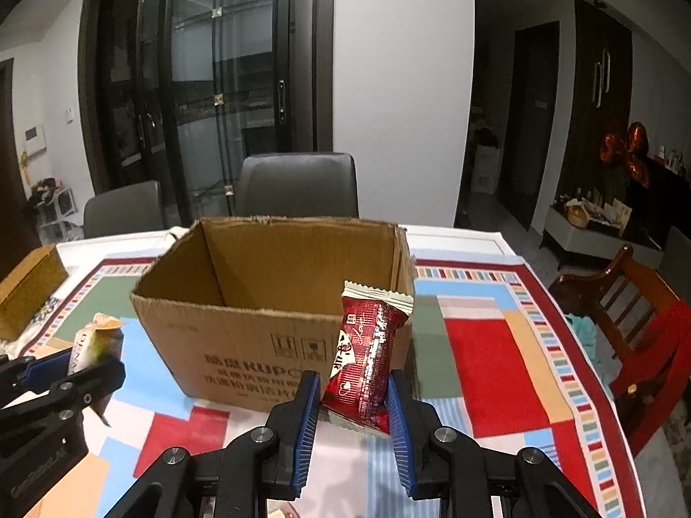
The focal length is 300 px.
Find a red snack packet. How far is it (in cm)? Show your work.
Pixel: (365, 357)
Edges: (354, 422), (379, 289)
Size in pixels = sqrt((379 - 354)^2 + (422 - 289)^2) = 135 px
True size ≈ 5.5 cm
Depth = focal length * true size / size in pixels = 300 * 5.5 / 135 = 12.2 cm
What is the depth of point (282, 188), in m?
0.854
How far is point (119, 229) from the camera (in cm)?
71.4
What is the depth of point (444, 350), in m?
0.364
